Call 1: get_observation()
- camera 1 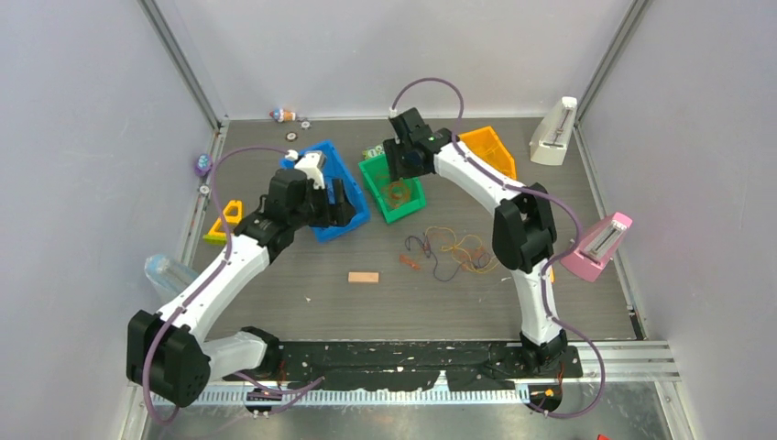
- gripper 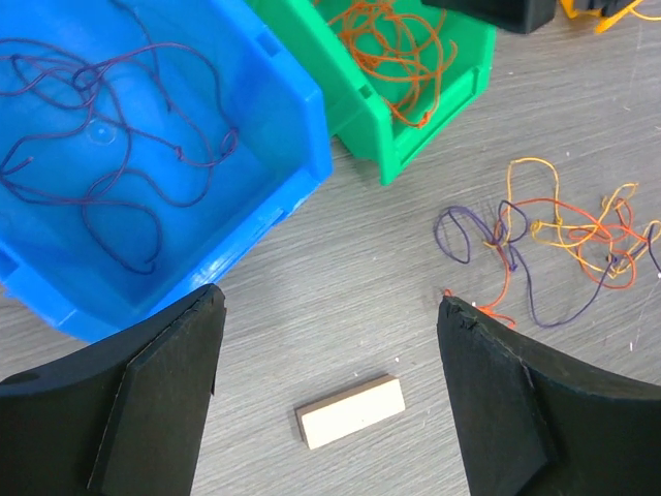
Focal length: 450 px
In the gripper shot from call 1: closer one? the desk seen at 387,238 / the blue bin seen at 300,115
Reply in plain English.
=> It looks like the blue bin is nearer.
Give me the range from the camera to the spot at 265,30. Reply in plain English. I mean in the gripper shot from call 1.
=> Its depth is about 201 millimeters.
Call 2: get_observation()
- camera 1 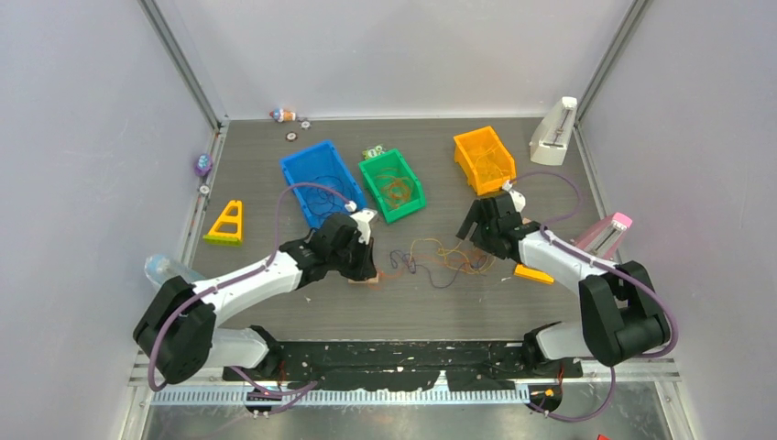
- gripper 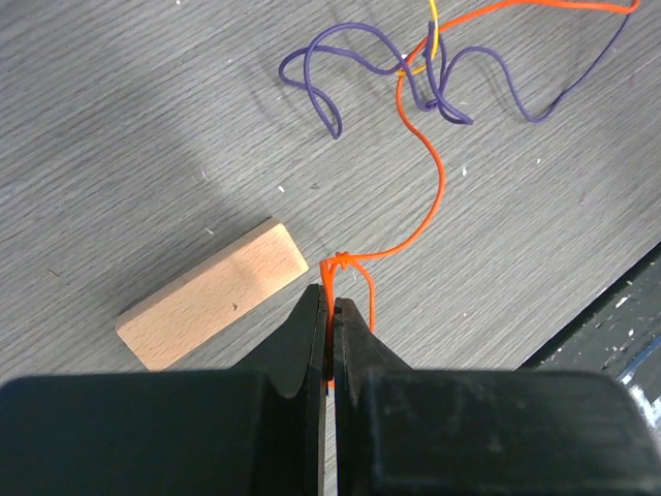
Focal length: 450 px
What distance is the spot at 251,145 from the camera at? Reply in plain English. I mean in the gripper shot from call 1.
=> Depth: 293 millimeters.
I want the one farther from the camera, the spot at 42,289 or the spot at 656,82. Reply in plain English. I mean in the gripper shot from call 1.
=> Probably the spot at 656,82.
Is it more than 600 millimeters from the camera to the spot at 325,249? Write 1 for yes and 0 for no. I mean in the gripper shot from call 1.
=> 0
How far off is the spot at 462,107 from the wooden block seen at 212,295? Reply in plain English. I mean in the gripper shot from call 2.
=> Close to 146 millimeters.
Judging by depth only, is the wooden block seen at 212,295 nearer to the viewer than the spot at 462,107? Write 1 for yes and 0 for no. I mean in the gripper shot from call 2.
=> 1
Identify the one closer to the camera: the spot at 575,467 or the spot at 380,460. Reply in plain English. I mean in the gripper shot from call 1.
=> The spot at 575,467 is in front.
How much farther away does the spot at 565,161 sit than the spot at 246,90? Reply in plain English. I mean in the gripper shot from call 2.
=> Something like 69 millimeters.
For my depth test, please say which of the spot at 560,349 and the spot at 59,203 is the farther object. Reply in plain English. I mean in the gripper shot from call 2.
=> It would be the spot at 560,349.
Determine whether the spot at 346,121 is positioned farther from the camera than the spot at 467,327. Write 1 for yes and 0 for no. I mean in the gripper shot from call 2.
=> 0
